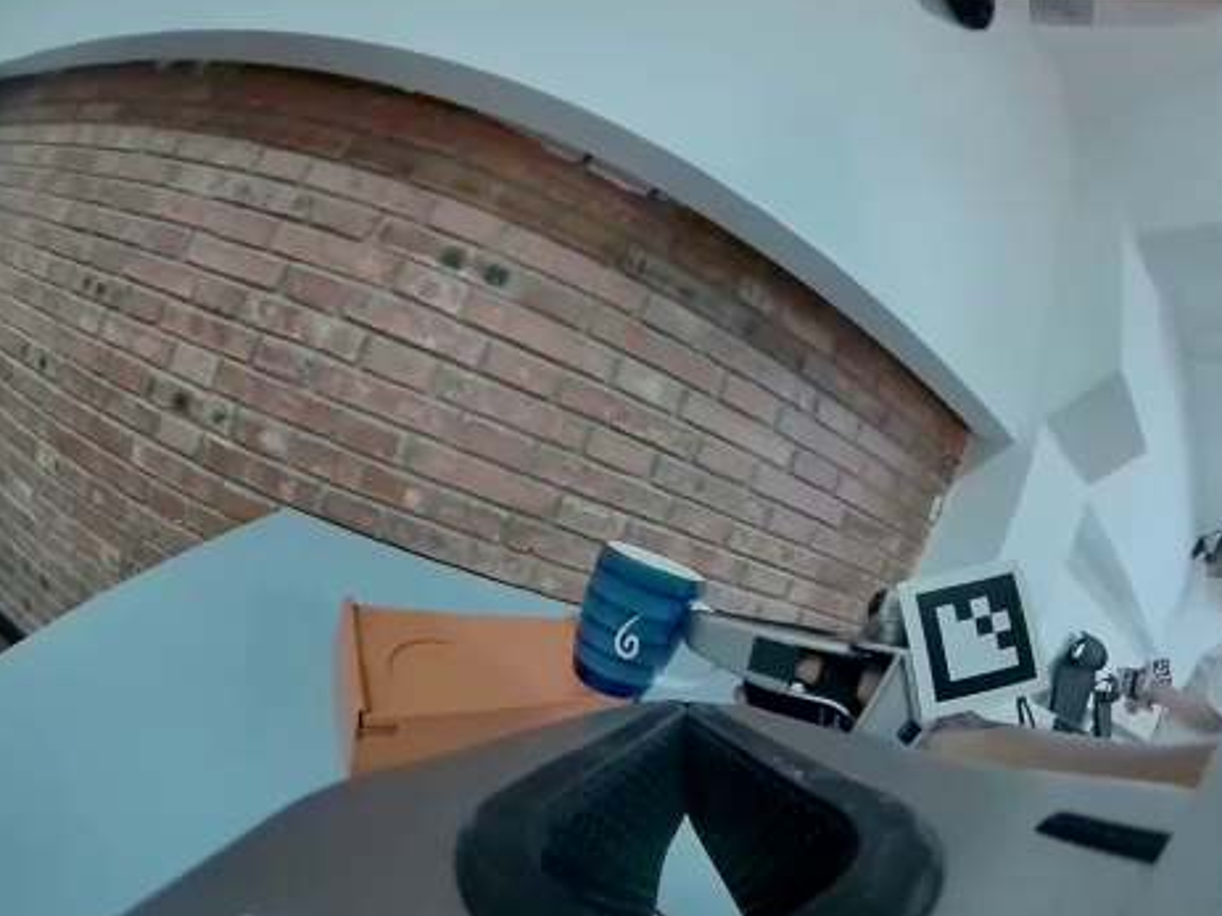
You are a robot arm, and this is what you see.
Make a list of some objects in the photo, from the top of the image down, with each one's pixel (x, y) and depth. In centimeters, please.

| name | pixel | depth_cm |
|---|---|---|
| blue cup | [632, 621] | 23.6 |
| orange cardboard box | [413, 687] | 22.5 |

